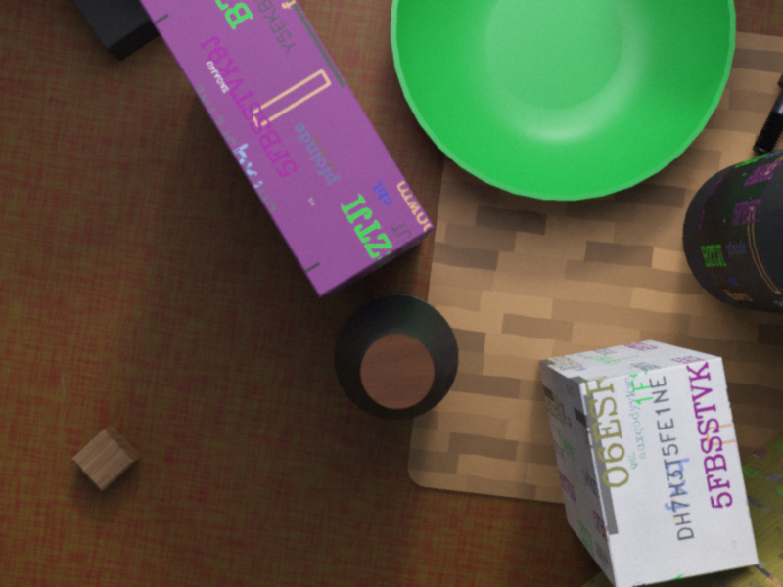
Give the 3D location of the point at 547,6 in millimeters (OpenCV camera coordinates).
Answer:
(91, -167, 751)

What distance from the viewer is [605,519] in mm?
594

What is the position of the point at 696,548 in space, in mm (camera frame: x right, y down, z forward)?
(140, 117, 594)

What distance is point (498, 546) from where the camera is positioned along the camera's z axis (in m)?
0.76

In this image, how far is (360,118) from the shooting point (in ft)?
1.79

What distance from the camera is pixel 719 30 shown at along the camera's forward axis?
0.72 metres

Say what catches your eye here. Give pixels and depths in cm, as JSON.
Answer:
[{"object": "box", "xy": [649, 461], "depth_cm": 59.3}]

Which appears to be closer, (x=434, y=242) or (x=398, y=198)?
(x=398, y=198)

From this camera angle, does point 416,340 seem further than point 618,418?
No

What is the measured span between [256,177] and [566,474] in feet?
0.91

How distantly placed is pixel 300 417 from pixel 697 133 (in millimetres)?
279

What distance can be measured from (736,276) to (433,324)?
171 millimetres

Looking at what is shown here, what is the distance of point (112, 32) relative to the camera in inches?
28.22

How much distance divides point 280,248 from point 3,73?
0.630 feet

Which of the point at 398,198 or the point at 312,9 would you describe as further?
the point at 312,9

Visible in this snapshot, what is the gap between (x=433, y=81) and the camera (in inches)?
28.94

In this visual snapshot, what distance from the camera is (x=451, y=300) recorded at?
75.7cm

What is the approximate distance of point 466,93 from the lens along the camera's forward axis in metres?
0.75
